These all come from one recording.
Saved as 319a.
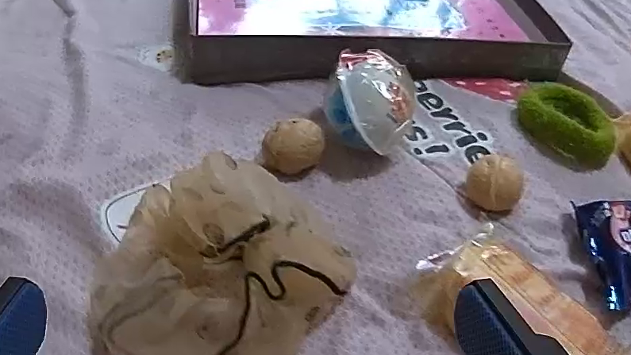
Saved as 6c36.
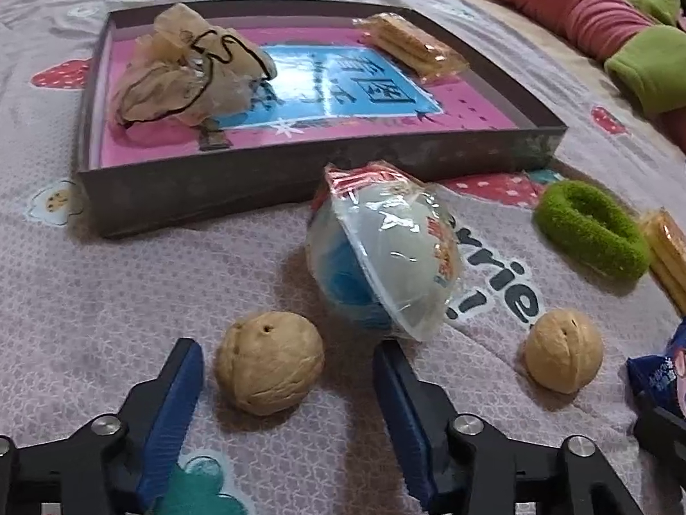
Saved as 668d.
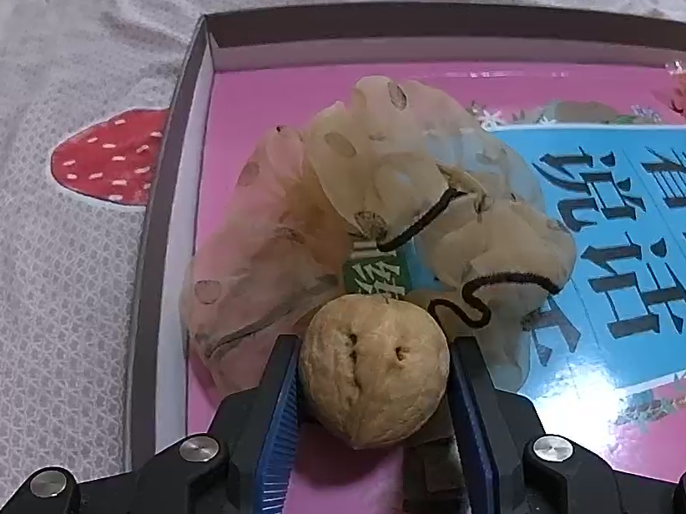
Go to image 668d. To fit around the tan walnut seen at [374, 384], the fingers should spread 3.1 cm.
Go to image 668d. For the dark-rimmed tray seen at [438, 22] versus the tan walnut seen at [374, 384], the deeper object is the dark-rimmed tray.
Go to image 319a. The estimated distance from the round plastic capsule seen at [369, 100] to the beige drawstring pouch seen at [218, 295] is 13.4 cm.
